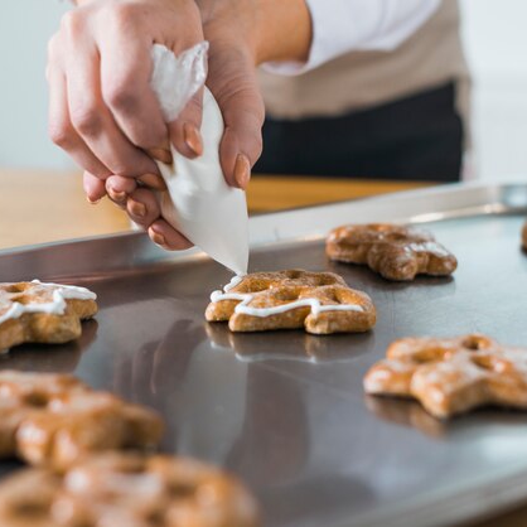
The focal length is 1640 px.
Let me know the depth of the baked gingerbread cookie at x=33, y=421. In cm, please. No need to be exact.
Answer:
The baked gingerbread cookie at x=33, y=421 lies at roughly 59 centimetres from the camera.
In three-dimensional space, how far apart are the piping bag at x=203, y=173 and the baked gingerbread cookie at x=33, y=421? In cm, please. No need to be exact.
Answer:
The segment joining the piping bag at x=203, y=173 and the baked gingerbread cookie at x=33, y=421 has a length of 18 centimetres.
